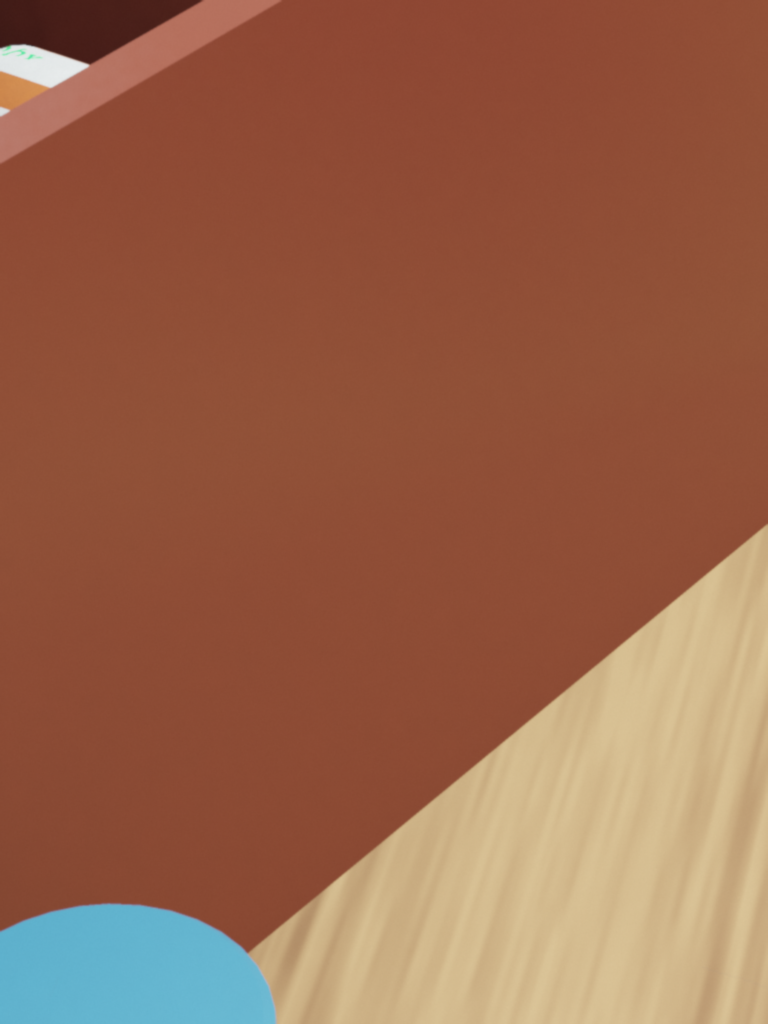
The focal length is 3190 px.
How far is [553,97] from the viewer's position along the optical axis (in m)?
0.673

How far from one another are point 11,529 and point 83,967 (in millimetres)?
84

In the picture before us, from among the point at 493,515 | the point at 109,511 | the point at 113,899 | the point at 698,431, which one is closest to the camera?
the point at 109,511

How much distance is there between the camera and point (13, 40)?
3.100 feet

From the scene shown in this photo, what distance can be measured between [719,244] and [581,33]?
92 millimetres

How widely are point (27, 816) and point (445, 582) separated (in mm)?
127

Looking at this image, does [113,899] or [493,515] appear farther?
[493,515]

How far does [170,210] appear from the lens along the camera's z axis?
0.592 m

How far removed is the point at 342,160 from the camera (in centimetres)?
62.6

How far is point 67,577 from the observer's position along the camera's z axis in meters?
0.608

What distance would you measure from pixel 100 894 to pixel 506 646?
131 millimetres

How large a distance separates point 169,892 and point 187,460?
104 millimetres

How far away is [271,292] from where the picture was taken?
24.57 inches

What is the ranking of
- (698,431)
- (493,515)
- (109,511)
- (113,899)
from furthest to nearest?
(698,431) > (493,515) > (113,899) > (109,511)

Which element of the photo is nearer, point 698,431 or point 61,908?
point 61,908

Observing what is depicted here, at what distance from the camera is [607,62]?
0.684m

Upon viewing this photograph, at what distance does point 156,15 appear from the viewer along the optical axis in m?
0.893

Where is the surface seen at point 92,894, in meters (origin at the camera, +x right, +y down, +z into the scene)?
(-0.060, 0.078, 0.653)

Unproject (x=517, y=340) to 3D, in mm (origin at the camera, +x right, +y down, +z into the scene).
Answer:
(29, -37, 697)

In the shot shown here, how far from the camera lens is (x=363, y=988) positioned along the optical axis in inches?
27.34

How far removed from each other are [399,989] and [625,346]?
0.512 ft

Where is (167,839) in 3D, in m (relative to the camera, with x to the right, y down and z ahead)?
(-0.045, 0.068, 0.666)
